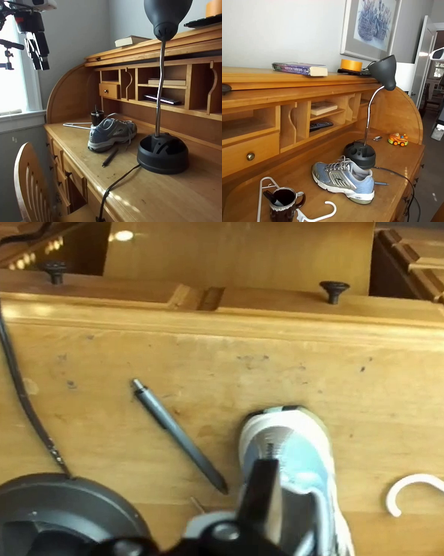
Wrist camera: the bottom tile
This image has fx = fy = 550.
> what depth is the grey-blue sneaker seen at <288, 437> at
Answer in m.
0.450 meters
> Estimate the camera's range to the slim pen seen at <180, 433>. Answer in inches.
20.3 inches
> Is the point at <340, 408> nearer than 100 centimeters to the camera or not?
yes
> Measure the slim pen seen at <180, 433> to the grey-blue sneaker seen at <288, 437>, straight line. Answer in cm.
11.2 centimeters
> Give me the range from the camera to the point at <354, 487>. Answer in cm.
53.0 centimeters
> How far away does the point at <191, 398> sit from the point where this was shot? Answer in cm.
50.6 centimeters
